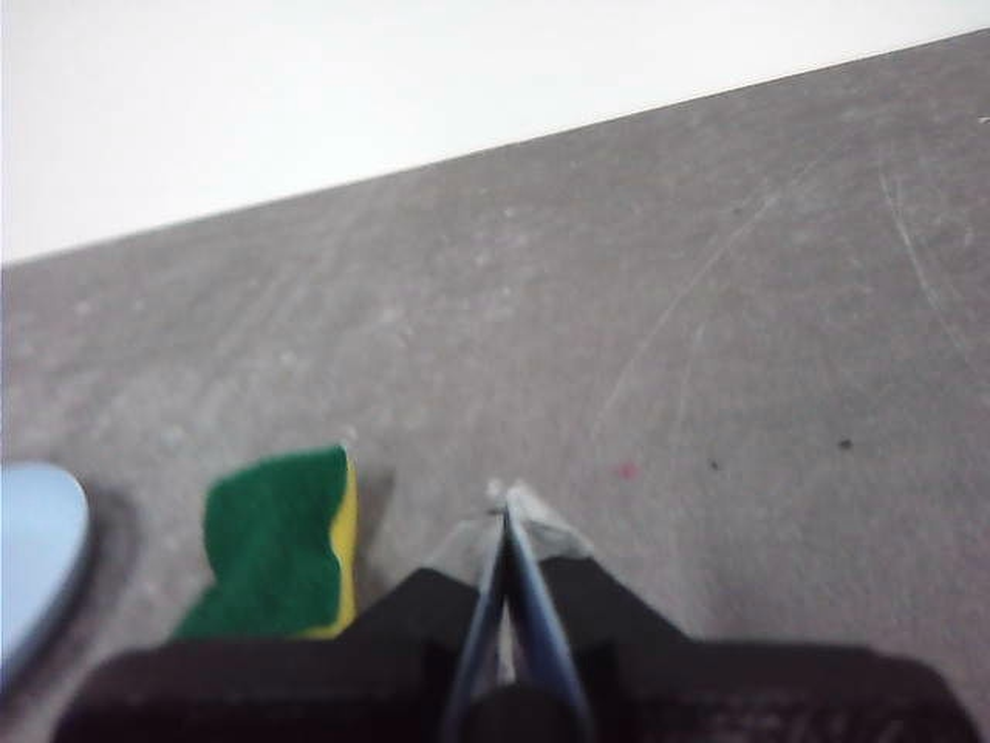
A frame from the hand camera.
<question>fingers to the sponge how far
Use inches.</question>
<answer>7.2 inches</answer>
